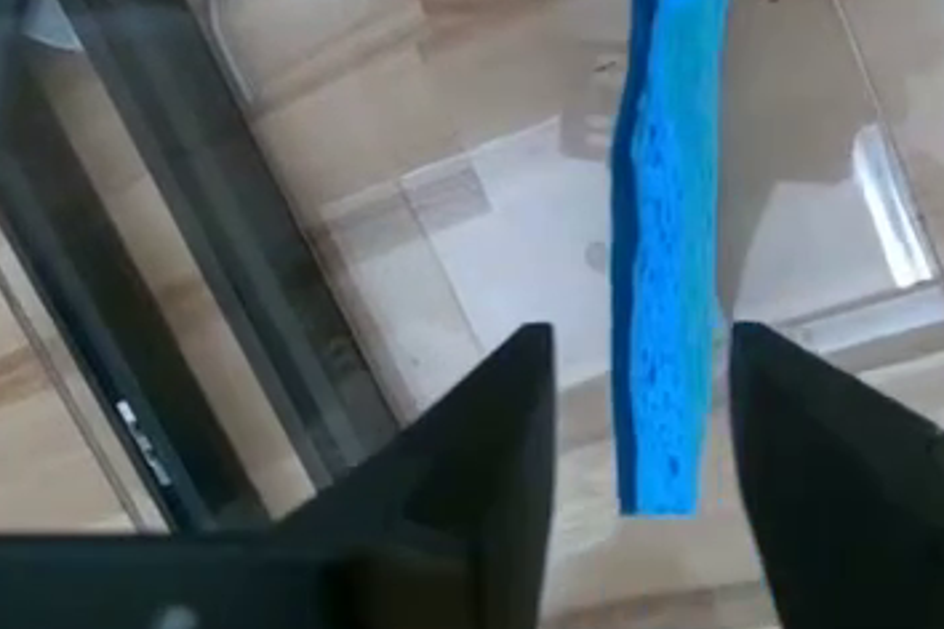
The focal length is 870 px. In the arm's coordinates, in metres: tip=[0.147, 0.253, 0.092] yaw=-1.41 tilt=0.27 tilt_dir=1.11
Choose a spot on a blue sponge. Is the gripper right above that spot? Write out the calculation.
Blue sponge: pixel (665, 121)
Spot straight below the gripper: (682, 283)
Gap right in the image: about -0.004 m
Gap up in the image: about 0.028 m
Image right, in the arm's axes = (cos(yaw), sin(yaw)) = (cos(-1.41), sin(-1.41)) = (0.160, -0.987)
Image up, in the arm's axes = (-sin(yaw), cos(yaw)) = (0.987, 0.160)
Move = gap right * image right + gap up * image up = -0.004 * (0.160, -0.987) + 0.028 * (0.987, 0.160) = (0.027, 0.008) m
Target = tip + move = (0.147, 0.253) + (0.027, 0.008) = (0.174, 0.261) m
Distance to move = sqrt(0.027^2 + 0.008^2) = 0.028 m
Lined up (within 0.02 m)? 0.028 >= 0.02, so no
